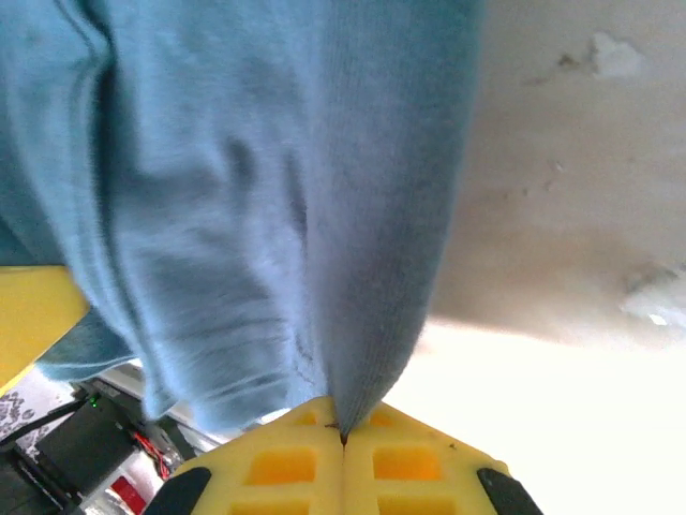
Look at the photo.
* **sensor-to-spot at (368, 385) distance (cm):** 9.1
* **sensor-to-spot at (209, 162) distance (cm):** 11.0
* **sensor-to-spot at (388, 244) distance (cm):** 8.6
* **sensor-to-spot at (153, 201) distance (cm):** 12.5
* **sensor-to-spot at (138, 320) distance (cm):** 15.3
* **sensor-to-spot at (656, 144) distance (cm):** 6.2
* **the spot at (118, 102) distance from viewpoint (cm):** 11.1
